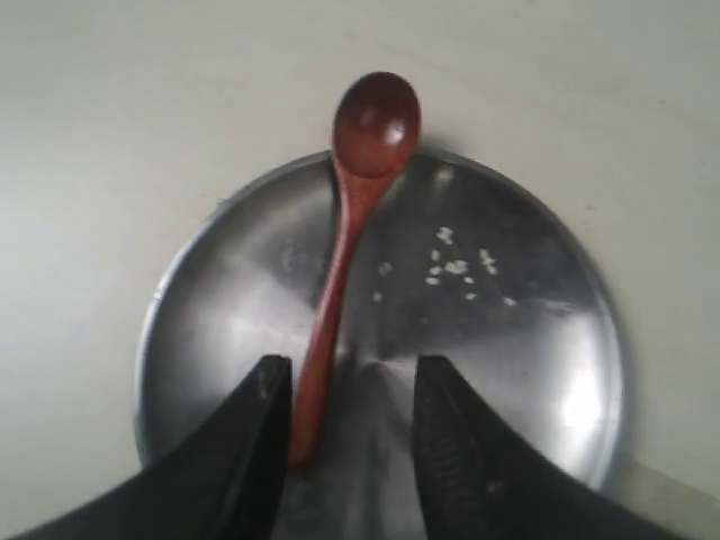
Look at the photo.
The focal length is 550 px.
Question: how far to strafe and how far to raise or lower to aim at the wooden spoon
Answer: 0.010m right, 0.035m up

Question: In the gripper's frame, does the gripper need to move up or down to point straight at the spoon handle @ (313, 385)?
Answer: down

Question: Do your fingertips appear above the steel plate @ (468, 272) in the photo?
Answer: no

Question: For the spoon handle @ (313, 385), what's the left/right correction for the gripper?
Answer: 0.017m left

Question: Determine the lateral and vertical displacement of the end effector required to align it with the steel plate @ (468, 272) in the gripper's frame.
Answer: 0.053m right, 0.029m down

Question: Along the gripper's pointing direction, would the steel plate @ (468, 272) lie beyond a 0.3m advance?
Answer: no

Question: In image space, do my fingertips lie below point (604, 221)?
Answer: yes

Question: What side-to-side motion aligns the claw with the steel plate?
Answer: 0.053m right

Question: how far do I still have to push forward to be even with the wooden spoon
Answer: 0.148m

